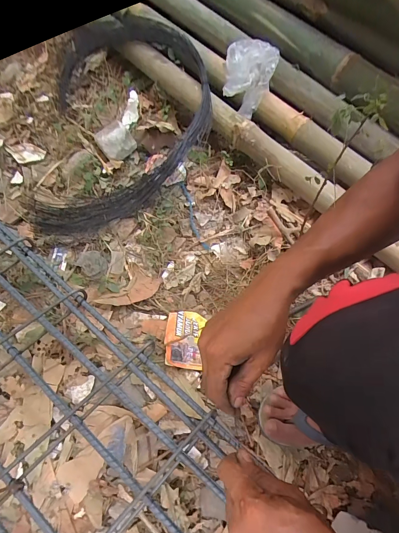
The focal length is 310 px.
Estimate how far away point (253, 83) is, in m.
0.676
